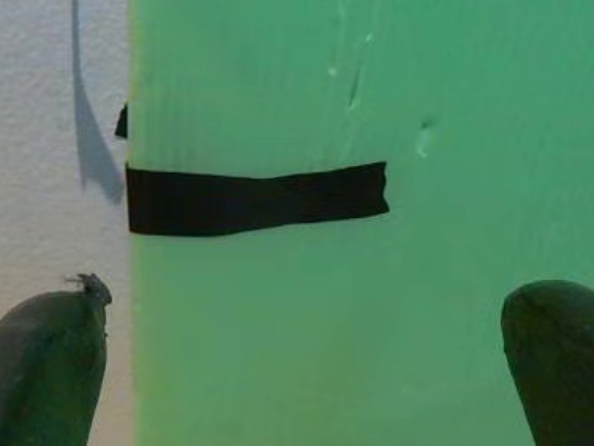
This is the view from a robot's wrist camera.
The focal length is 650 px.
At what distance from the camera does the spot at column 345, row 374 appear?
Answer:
20.6 centimeters
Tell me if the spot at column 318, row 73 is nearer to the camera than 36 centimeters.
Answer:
yep
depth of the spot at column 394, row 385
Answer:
21.2 centimeters
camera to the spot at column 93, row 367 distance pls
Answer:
9.0 centimeters
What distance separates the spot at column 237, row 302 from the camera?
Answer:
18.6 centimeters
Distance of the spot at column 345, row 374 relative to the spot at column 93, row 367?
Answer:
12.8 centimeters
